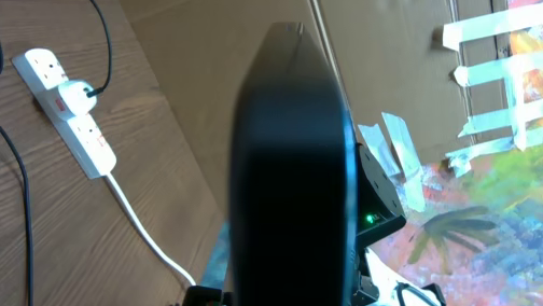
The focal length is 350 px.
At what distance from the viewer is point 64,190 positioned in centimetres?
52.8

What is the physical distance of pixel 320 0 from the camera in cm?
82.8

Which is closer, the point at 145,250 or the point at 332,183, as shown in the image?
the point at 332,183

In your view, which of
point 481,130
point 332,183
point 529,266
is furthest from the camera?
point 529,266

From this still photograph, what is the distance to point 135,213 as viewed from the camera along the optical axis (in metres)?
0.666

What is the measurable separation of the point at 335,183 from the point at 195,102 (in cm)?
94.0

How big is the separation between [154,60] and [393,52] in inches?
23.78

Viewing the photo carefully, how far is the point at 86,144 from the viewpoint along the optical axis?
56.9 cm

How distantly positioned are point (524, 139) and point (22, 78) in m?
1.108

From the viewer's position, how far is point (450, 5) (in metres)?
0.799

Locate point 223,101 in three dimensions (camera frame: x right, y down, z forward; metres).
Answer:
(-0.126, -0.135, 0.945)

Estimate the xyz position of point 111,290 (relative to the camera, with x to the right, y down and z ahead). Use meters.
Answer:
(-0.246, 0.212, 0.547)

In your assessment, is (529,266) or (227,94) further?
(529,266)

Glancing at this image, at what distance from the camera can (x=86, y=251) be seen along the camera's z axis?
0.527m

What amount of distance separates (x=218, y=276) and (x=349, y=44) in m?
0.673

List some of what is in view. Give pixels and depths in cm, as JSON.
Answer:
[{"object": "socket", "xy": [69, 122], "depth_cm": 54.7}]

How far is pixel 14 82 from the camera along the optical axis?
0.510 m

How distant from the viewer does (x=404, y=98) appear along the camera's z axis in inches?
35.11
